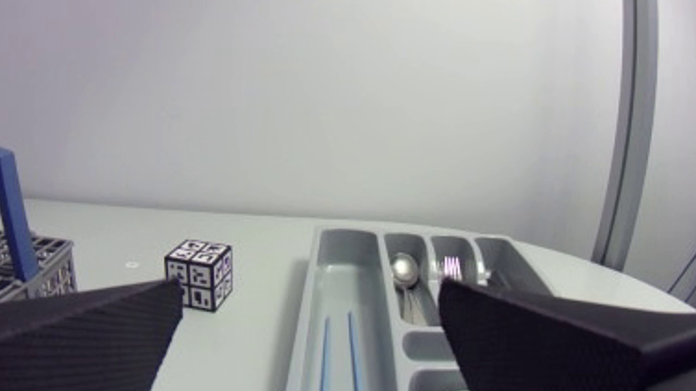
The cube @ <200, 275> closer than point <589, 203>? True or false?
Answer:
true
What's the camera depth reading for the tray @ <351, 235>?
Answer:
22.8 in
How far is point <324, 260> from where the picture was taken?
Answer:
22.4 in
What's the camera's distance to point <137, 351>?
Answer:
2.8 in
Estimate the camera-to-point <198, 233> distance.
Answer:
26.5 in
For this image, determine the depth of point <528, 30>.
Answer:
30.3 in
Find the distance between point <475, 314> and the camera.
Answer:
3.4 in
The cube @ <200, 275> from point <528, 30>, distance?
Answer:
30.2 in
